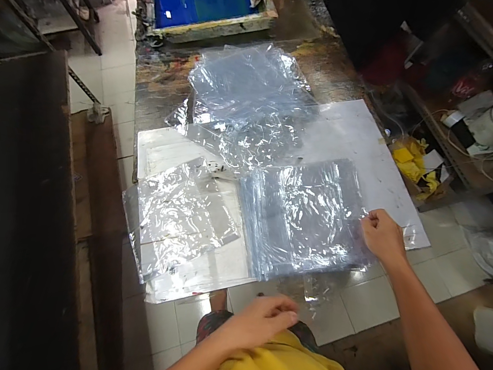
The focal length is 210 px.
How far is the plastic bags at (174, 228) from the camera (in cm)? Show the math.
Edges: (129, 238), (223, 201)
Real size ≈ 25.7 cm
Size in pixels = √((223 − 129)² + (238 − 201)²) = 101 px
Distance = focal length × real size / size in pixels = 210 × 25.7 / 101 = 53.4 cm
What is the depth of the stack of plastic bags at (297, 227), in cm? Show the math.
Edges: (243, 225), (364, 210)
Real size ≈ 29.1 cm
Size in pixels = √((364 − 243)² + (225 − 210)²) = 122 px
Distance = focal length × real size / size in pixels = 210 × 29.1 / 122 = 50.1 cm
